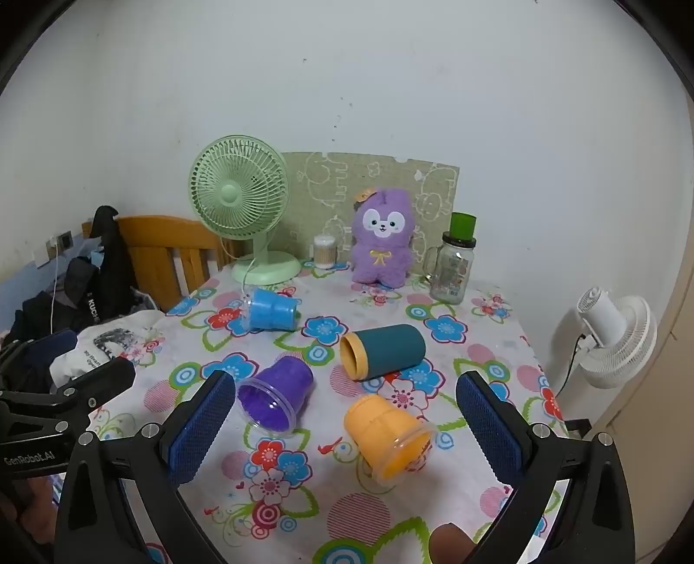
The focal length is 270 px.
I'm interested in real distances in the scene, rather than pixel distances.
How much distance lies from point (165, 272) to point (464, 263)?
3.069ft

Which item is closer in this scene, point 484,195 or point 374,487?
point 374,487

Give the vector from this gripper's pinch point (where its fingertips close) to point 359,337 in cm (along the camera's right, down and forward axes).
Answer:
(1.8, 1.5, 21.0)

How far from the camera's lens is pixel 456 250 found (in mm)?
487

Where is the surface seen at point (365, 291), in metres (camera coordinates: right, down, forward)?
(0.045, -0.013, 0.572)

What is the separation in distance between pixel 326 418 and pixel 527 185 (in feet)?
2.188

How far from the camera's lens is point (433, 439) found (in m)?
0.262

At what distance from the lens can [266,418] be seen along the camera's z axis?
10.87 inches

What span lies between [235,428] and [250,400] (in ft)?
0.136

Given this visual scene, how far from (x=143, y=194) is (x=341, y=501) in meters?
1.038

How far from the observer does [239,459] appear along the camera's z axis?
0.232m

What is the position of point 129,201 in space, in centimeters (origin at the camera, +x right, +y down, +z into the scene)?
(-82.4, -36.4, 72.3)

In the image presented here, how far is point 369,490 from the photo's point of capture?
0.699ft

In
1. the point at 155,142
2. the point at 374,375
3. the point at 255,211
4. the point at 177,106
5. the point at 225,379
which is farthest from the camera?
the point at 155,142

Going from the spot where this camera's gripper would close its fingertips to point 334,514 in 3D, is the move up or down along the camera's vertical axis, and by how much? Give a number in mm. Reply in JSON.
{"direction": "down", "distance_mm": 166}

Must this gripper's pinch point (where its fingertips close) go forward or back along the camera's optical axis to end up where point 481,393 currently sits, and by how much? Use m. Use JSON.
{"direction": "back", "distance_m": 0.041}

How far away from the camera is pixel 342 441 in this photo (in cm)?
26.4

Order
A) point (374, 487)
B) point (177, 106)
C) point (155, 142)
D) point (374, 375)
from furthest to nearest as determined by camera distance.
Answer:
point (155, 142) > point (177, 106) > point (374, 375) > point (374, 487)

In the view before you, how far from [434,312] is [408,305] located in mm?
55

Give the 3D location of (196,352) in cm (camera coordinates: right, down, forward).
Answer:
(-23.4, 8.8, 37.1)

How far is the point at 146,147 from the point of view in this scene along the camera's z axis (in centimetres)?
61.4

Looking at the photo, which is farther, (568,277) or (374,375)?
(568,277)

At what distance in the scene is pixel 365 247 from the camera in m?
0.574

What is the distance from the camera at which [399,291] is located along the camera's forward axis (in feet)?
1.898

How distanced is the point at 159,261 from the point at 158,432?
95.0 centimetres

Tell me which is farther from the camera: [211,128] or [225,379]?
[211,128]

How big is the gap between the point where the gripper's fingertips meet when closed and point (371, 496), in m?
0.177
